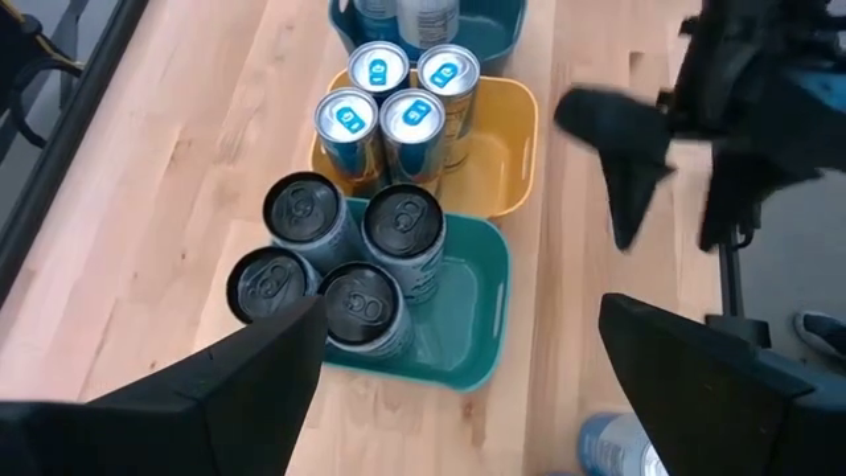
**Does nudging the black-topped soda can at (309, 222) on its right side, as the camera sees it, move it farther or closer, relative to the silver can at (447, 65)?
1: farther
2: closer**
1

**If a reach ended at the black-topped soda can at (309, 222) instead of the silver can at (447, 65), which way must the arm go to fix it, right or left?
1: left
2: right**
2

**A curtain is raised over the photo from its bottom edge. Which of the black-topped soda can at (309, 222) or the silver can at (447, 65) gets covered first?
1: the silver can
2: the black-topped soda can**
2

